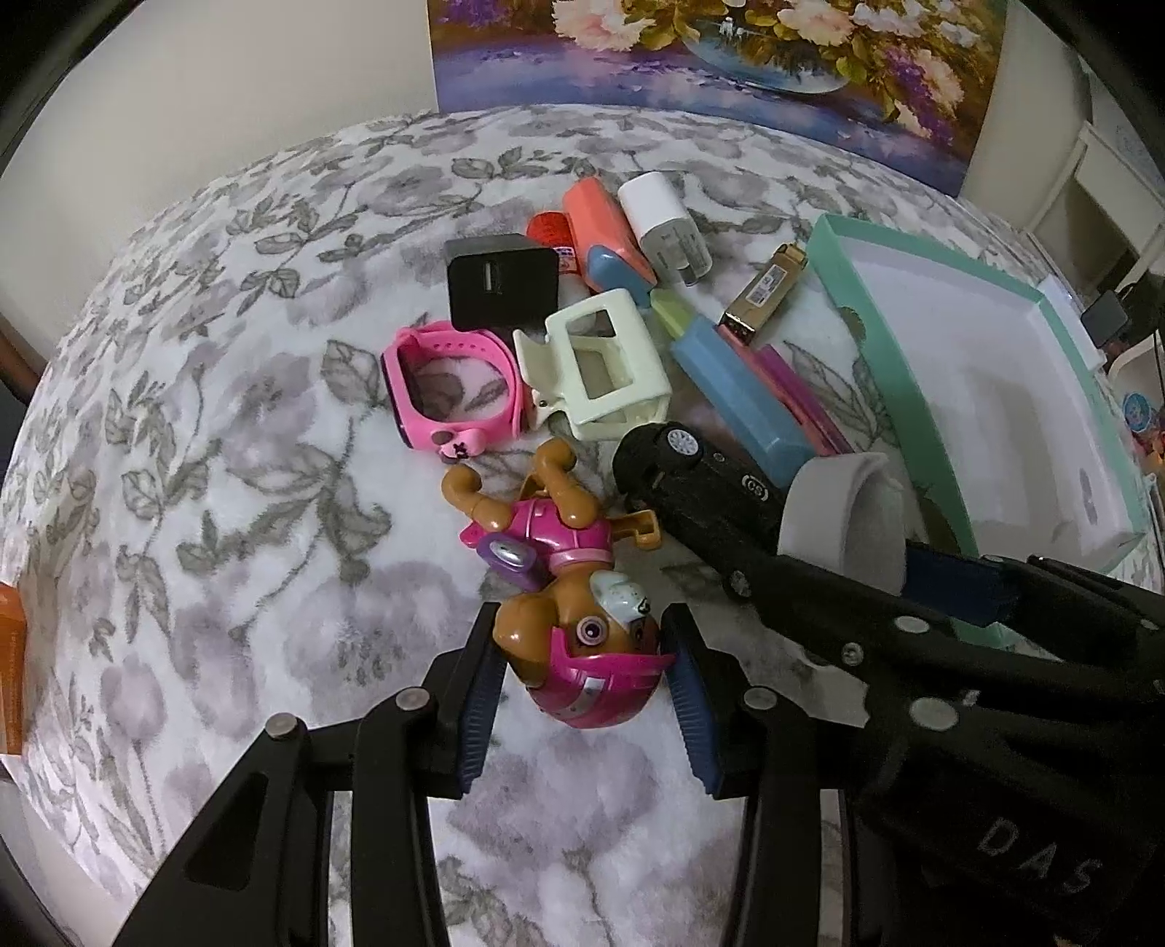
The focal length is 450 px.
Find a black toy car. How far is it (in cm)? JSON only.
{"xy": [718, 504], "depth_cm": 12.9}
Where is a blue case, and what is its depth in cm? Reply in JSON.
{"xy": [758, 419], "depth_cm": 13.3}
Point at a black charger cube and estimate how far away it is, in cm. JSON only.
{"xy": [503, 277], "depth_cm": 15.2}
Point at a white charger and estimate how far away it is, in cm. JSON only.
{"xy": [665, 232], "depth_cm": 16.6}
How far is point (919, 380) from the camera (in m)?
0.179
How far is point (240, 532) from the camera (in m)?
0.148
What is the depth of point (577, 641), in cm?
10.0
